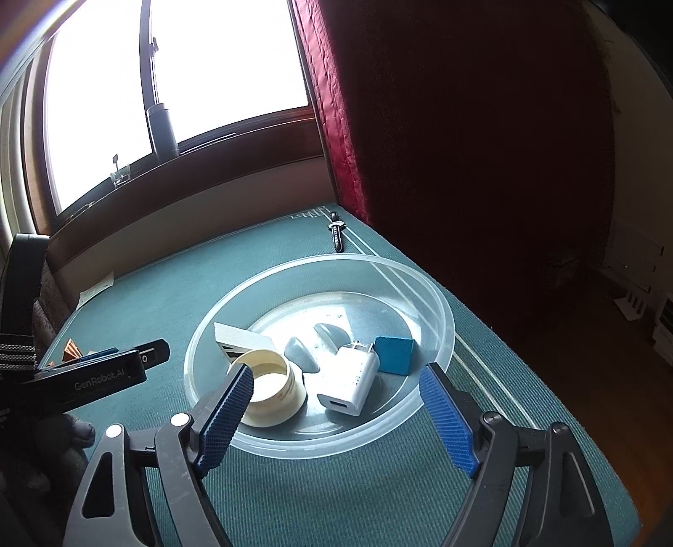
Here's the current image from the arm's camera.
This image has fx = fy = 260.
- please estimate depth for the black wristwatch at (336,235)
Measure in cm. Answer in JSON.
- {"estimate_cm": 41.1}
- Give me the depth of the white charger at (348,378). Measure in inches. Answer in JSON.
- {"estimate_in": 6.7}
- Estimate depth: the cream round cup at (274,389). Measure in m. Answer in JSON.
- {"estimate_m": 0.185}
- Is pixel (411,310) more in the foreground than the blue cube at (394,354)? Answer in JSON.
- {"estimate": false}
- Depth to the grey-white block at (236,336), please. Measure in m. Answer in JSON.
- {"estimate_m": 0.215}
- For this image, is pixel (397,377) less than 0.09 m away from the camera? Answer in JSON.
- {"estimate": false}
